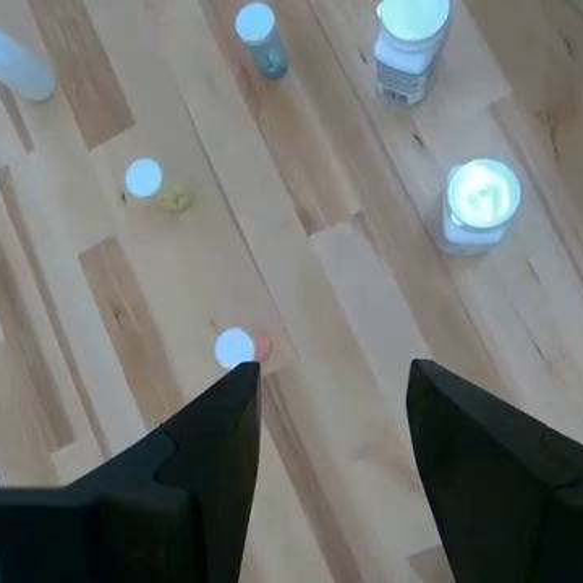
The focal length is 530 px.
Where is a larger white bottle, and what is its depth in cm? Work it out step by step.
Pixel: (407, 75)
Edge pixels: (374, 52), (438, 52)
Size in pixels = 438 - 374 = 64 px
True size ≈ 3.8 cm
Depth = focal length * true size / size in pixels = 530 * 3.8 / 64 = 31.5 cm
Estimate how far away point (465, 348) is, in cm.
36.9
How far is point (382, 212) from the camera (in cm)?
38.4
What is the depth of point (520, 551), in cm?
6.5
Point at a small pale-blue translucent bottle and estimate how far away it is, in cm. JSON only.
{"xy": [271, 42], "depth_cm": 35.5}
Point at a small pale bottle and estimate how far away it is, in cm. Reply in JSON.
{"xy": [148, 187], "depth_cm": 35.4}
